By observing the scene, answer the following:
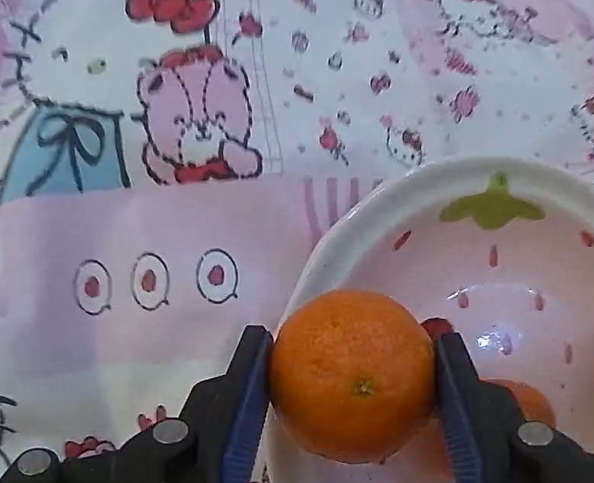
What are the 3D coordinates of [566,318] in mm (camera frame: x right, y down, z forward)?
(122, 37, 187)

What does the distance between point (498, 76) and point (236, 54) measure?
126 millimetres

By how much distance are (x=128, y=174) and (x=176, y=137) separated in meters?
0.021

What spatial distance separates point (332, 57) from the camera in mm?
195

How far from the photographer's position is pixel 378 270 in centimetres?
17.0

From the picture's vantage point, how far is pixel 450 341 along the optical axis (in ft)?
0.354

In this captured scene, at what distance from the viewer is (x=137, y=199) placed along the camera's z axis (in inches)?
6.18

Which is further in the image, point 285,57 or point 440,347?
point 285,57

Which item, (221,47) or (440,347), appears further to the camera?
(221,47)

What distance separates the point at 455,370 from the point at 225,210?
9.6 cm

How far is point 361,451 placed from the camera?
3.97 inches

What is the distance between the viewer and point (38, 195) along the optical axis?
0.487 feet

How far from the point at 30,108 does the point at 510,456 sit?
187 millimetres

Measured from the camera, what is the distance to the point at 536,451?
0.223 feet

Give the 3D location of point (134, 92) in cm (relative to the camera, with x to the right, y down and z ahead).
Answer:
(-6.1, -5.4, 16.2)

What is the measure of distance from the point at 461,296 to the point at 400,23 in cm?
13.4

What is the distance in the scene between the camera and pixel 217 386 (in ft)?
0.316

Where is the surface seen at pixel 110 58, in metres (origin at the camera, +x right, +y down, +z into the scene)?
(-0.078, -0.073, 0.171)

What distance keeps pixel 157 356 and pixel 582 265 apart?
0.185m

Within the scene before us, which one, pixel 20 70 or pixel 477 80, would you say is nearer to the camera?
pixel 20 70

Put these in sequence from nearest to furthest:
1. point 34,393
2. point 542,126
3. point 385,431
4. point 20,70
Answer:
point 385,431 → point 34,393 → point 20,70 → point 542,126

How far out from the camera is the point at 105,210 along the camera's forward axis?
15.5 cm

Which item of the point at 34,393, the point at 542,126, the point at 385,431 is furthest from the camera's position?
the point at 542,126
